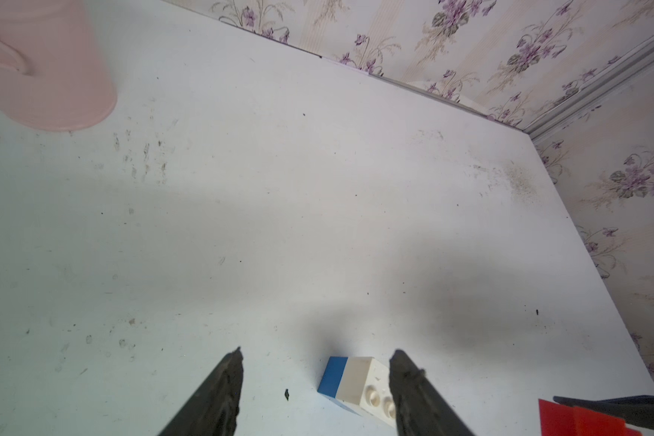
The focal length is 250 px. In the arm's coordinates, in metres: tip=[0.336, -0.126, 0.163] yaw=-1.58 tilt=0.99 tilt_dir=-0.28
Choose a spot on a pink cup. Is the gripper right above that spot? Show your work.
Pink cup: pixel (40, 70)
Going straight down, the gripper lands at: (251, 360)
Offset right in the picture ~ -0.191 m
Offset up in the picture ~ 0.186 m
Picture right, in the arm's axes = (cos(yaw), sin(yaw)) = (cos(-1.58), sin(-1.58)) = (-0.009, -1.000)
Picture up, in the arm's axes = (-sin(yaw), cos(yaw)) = (1.000, -0.009)
Move = offset right * picture right + offset up * picture up = -0.191 * (-0.009, -1.000) + 0.186 * (1.000, -0.009) = (0.188, 0.189) m
New position = tip + move = (0.336, -0.126) + (0.188, 0.189) = (0.524, 0.063) m
Distance to move = sqrt(0.188**2 + 0.189**2) = 0.267 m
Lined up (within 0.02 m)? 0.267 >= 0.02, so no
